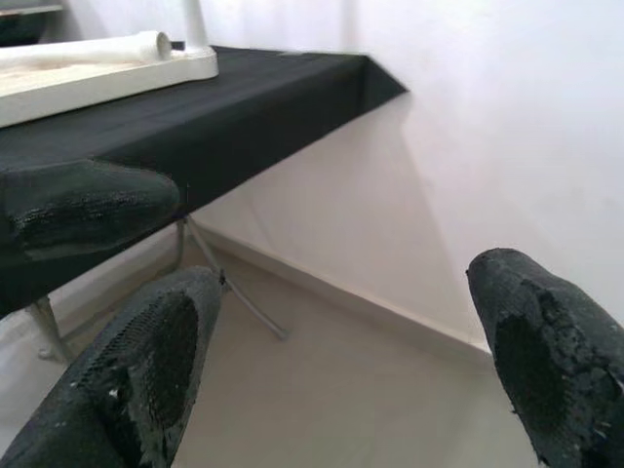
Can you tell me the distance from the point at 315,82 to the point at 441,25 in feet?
0.683

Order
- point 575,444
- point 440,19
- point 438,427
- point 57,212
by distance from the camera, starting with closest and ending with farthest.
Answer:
point 575,444, point 57,212, point 440,19, point 438,427

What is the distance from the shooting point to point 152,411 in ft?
0.220

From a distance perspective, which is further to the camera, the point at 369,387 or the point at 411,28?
the point at 369,387

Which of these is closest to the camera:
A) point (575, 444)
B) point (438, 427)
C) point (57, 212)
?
point (575, 444)

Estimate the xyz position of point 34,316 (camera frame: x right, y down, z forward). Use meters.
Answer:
(-0.553, 0.167, 0.764)

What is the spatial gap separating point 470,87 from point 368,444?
70.2cm

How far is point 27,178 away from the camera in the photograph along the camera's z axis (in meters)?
0.111

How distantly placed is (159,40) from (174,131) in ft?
0.811

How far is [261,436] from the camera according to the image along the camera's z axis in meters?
0.823

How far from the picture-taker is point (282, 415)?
33.47 inches

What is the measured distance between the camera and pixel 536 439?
7.1cm

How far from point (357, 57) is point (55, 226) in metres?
0.657

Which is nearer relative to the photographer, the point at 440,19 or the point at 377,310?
the point at 440,19

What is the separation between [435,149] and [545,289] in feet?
2.220

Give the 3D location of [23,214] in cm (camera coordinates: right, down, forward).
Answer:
(-8.0, -0.5, 10.6)

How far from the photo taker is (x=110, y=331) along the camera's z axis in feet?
0.225

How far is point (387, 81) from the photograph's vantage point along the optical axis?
67.8 cm

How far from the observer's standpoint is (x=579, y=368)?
0.061 meters

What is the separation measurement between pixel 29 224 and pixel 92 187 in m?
0.019

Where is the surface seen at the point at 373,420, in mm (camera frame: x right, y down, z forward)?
(124, 402, 831)

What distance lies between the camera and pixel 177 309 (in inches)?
3.01

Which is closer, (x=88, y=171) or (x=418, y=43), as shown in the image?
(x=88, y=171)
